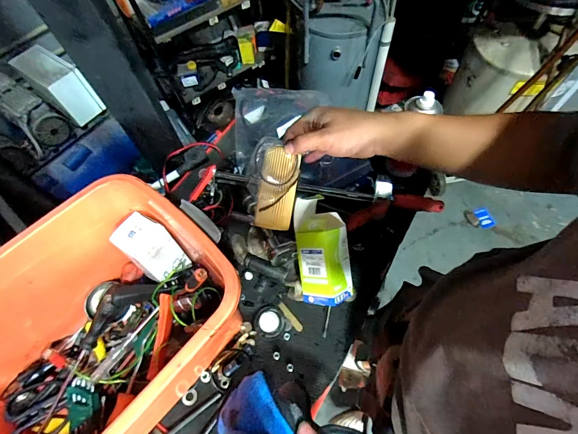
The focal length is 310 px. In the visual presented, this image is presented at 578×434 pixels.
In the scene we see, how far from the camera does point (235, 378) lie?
0.492m

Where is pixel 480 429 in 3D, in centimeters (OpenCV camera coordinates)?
(14.7, 16.3, 24.1)

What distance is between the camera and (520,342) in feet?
0.739

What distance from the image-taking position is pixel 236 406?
303mm

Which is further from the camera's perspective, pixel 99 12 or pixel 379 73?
pixel 379 73

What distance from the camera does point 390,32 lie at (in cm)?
129.6

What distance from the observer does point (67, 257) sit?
449mm

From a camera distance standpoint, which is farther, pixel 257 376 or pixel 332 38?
pixel 332 38

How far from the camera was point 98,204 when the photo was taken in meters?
0.428

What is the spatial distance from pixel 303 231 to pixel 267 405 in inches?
10.12

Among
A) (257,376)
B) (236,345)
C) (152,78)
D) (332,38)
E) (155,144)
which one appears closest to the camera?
(257,376)

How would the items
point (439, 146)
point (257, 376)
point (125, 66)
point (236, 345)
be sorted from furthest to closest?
point (236, 345) > point (125, 66) > point (439, 146) > point (257, 376)

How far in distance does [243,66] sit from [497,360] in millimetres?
1707

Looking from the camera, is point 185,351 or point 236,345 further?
point 236,345

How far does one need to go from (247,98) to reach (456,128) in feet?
1.625

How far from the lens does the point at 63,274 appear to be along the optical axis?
1.508 feet

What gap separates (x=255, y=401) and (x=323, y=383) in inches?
9.05

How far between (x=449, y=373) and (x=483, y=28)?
4.578ft

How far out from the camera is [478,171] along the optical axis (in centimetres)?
39.3

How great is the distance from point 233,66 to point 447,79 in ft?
4.828

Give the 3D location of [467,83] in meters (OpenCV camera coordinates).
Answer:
(0.739, -0.552, 1.293)

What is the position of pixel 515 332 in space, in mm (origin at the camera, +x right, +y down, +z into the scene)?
(169, 86, 233)

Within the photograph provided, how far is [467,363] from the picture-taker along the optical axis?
26.3 cm
